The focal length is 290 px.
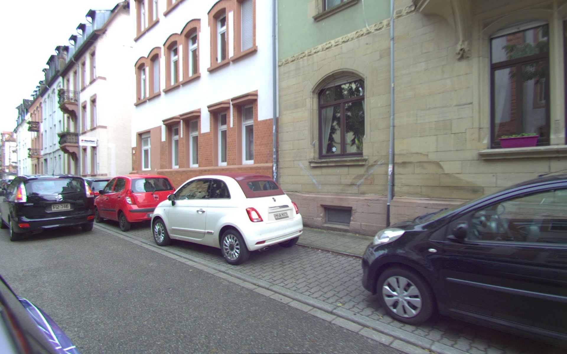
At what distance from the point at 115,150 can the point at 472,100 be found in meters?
22.6

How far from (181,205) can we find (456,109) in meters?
5.35

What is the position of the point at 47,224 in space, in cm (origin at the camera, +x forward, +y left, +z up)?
(666, 524, -106)

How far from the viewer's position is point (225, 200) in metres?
5.06

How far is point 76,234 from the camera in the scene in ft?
25.7

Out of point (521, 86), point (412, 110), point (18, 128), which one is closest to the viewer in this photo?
point (521, 86)

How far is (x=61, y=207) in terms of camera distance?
6939mm

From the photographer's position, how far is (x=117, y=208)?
8.02m

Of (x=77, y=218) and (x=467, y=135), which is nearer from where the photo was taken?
(x=467, y=135)

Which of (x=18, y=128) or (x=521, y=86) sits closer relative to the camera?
(x=521, y=86)

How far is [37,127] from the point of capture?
40914 mm

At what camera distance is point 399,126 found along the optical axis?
593cm

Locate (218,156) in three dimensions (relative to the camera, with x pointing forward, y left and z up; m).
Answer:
(10.97, 2.27, 0.70)

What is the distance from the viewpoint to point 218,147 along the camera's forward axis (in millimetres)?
11002

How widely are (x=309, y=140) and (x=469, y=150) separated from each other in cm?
367

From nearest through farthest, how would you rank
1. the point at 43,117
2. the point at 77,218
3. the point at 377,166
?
the point at 377,166, the point at 77,218, the point at 43,117

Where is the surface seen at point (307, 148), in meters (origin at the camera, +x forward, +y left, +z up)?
(7.81, -0.76, 0.70)

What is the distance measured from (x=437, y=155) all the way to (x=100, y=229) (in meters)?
8.83

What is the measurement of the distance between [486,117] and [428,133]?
0.91 meters

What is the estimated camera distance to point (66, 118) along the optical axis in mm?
27960

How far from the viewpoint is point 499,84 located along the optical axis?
516cm

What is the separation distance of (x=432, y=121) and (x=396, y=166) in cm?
112

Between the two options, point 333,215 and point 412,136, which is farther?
point 333,215
